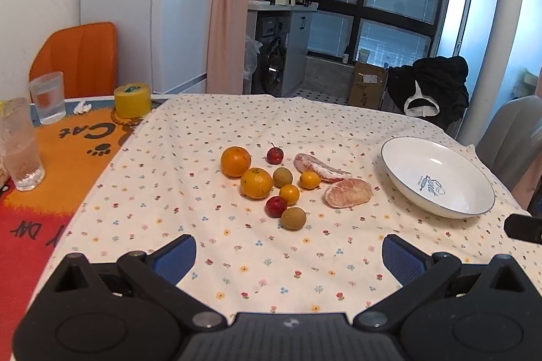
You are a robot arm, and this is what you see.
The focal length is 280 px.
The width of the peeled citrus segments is 4 cm.
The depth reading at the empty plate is 41 cm.
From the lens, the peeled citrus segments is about 36 cm away.
